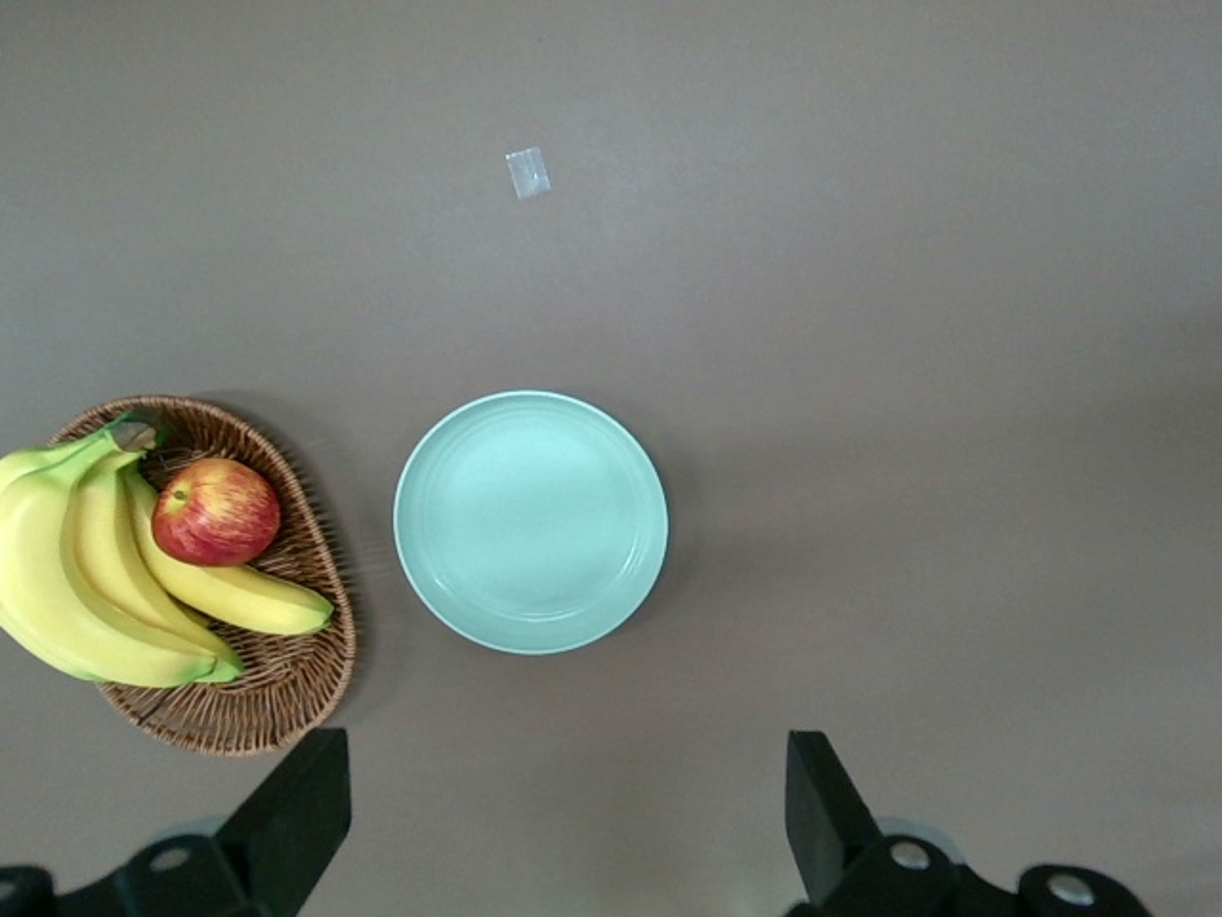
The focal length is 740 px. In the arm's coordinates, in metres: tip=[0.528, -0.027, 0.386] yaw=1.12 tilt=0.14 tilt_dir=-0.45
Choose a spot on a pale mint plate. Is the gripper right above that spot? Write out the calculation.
Pale mint plate: pixel (533, 522)
Going straight down, the gripper lands at: (601, 433)
Offset right in the picture: about -0.053 m
Offset up in the picture: about -0.068 m
Picture right, in the arm's axes = (cos(yaw), sin(yaw)) = (cos(1.12), sin(1.12)) = (0.436, 0.900)
Picture up, in the arm's axes = (-sin(yaw), cos(yaw)) = (-0.900, 0.436)
Move = offset right * picture right + offset up * picture up = -0.053 * (0.436, 0.900) + (-0.068) * (-0.900, 0.436) = (0.038, -0.077) m
New position = tip + move = (0.528, -0.027) + (0.038, -0.077) = (0.566, -0.104) m
Distance to move = sqrt(0.038^2 + (-0.077)^2) = 0.086 m
Lined up (within 0.02 m)? 0.086 >= 0.02, so no
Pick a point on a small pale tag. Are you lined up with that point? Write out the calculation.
Small pale tag: pixel (529, 172)
Going straight down, the gripper lands at: (601, 433)
Offset right in the picture: about -0.045 m
Offset up in the picture: about 0.180 m
Picture right, in the arm's axes = (cos(yaw), sin(yaw)) = (cos(1.12), sin(1.12)) = (0.436, 0.900)
Picture up, in the arm's axes = (-sin(yaw), cos(yaw)) = (-0.900, 0.436)
Move = offset right * picture right + offset up * picture up = -0.045 * (0.436, 0.900) + 0.180 * (-0.900, 0.436) = (-0.182, 0.038) m
New position = tip + move = (0.528, -0.027) + (-0.182, 0.038) = (0.346, 0.011) m
Distance to move = sqrt((-0.182)^2 + 0.038^2) = 0.186 m
Lined up (within 0.02 m)? 0.186 >= 0.02, so no
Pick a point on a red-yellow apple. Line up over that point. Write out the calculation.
Red-yellow apple: pixel (216, 511)
Going straight down, the gripper lands at: (601, 433)
Offset right in the picture: about -0.251 m
Offset up in the picture: about -0.034 m
Picture right, in the arm's axes = (cos(yaw), sin(yaw)) = (cos(1.12), sin(1.12)) = (0.436, 0.900)
Picture up, in the arm's axes = (-sin(yaw), cos(yaw)) = (-0.900, 0.436)
Move = offset right * picture right + offset up * picture up = -0.251 * (0.436, 0.900) + (-0.034) * (-0.900, 0.436) = (-0.079, -0.241) m
New position = tip + move = (0.528, -0.027) + (-0.079, -0.241) = (0.449, -0.268) m
Distance to move = sqrt((-0.079)^2 + (-0.241)^2) = 0.254 m
Lined up to begin with (within 0.02 m)? 0.254 >= 0.02, so no
